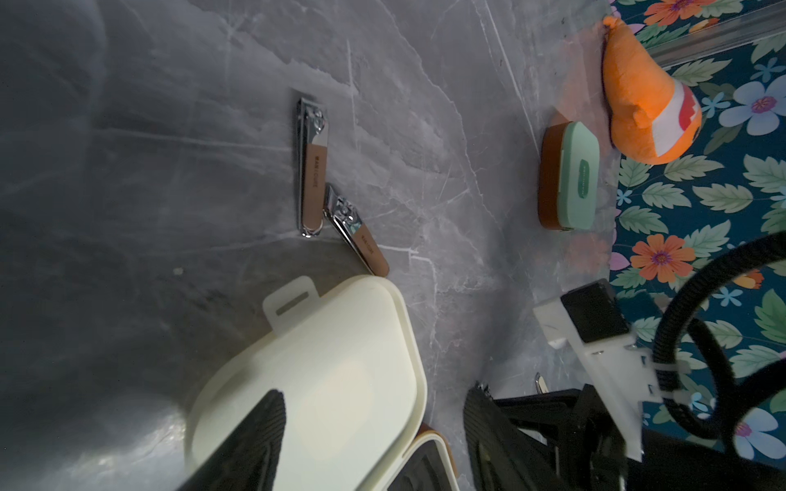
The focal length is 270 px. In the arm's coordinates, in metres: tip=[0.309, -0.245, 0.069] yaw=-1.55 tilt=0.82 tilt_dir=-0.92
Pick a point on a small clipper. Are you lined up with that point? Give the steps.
Small clipper: pixel (339, 210)
Where the gripper would land if it went straight down: (309, 354)
Error right in the picture ≈ 0.012 m
Error up in the picture ≈ 0.067 m
Picture right, in the arm's axes = (cos(yaw), sin(yaw)) = (cos(-1.55), sin(-1.55)) = (0.021, -1.000)
Picture up, in the arm's axes = (-sin(yaw), cos(yaw)) = (1.000, 0.021)
Move = error right × picture right + error up × picture up = 0.012 × (0.021, -1.000) + 0.067 × (1.000, 0.021) = (0.067, -0.011) m
Goal = tip + move = (0.309, -0.245) + (0.067, -0.011) = (0.376, -0.256) m
Distance to move = √(0.067² + (-0.011)²) = 0.068 m
Lined up (within 0.02 m)? 0.068 ≥ 0.02, so no
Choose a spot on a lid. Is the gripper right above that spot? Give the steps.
Lid: pixel (579, 161)
Where the gripper would land if it went straight down: (309, 354)
Error right in the picture ≈ 0.312 m
Error up in the picture ≈ 0.136 m
Picture right, in the arm's axes = (cos(yaw), sin(yaw)) = (cos(-1.55), sin(-1.55)) = (0.021, -1.000)
Picture up, in the arm's axes = (-sin(yaw), cos(yaw)) = (1.000, 0.021)
Move = error right × picture right + error up × picture up = 0.312 × (0.021, -1.000) + 0.136 × (1.000, 0.021) = (0.143, -0.309) m
Goal = tip + move = (0.309, -0.245) + (0.143, -0.309) = (0.452, -0.554) m
Distance to move = √(0.143² + (-0.309)²) = 0.340 m
Lined up (within 0.02 m)? 0.340 ≥ 0.02, so no
